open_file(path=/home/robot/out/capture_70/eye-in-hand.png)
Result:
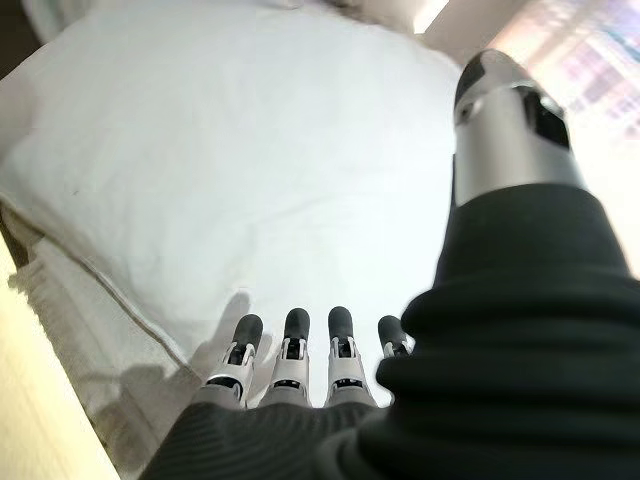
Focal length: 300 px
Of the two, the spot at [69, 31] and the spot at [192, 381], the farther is the spot at [69, 31].
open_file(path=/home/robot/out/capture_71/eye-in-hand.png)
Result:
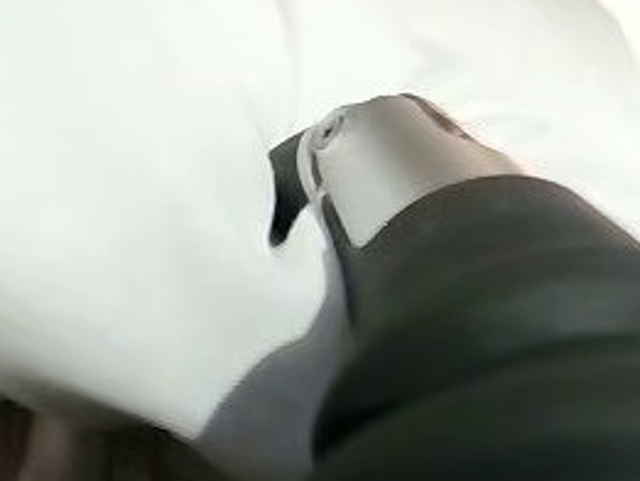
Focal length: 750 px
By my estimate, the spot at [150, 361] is 3.2 inches from the camera.
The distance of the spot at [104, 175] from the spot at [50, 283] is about 0.5 inches.
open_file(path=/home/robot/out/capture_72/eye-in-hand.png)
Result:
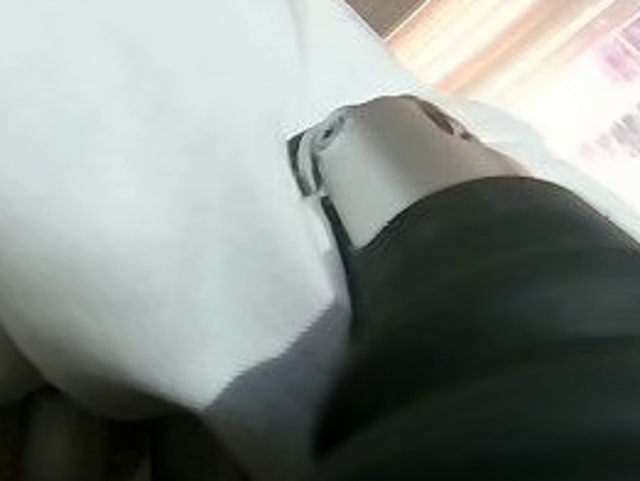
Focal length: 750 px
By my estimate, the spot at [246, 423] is 3.3 inches from the camera.
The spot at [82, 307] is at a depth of 3.1 inches.
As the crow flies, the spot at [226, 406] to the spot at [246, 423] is 0.1 inches.
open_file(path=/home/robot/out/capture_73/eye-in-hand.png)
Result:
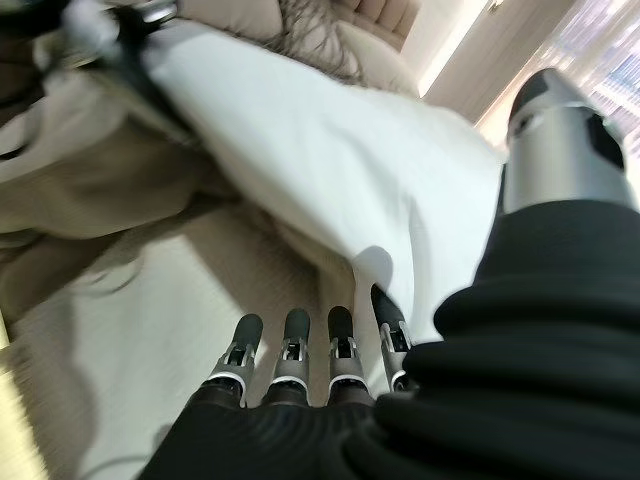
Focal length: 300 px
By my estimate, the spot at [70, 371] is 11.1 inches from the camera.
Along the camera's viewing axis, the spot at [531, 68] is 88.2 inches out.
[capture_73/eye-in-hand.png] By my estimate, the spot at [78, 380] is 11.0 inches from the camera.
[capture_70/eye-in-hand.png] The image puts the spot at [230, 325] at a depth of 10.6 inches.
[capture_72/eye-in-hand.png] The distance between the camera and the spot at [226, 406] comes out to 3.3 inches.
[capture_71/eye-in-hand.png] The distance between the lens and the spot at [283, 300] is 3.3 inches.
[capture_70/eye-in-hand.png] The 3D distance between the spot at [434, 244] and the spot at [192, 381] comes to 12.4 inches.
